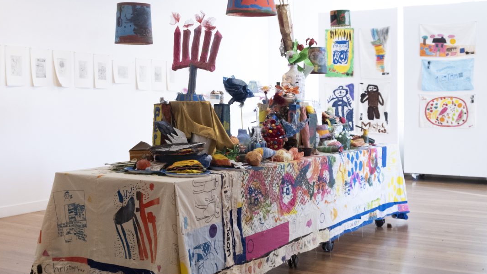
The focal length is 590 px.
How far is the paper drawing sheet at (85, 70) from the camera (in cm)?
651.6
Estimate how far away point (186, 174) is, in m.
2.965
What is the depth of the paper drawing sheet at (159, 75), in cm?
759.4
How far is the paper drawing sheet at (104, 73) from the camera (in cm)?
675.8
